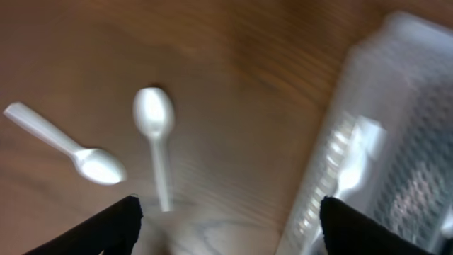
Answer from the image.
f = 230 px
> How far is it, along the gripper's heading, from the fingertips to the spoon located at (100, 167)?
17.9 centimeters.
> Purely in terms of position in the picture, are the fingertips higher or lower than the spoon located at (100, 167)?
Lower.
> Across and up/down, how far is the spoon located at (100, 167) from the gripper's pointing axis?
Left: 17.0 centimeters and down: 11.0 centimeters.
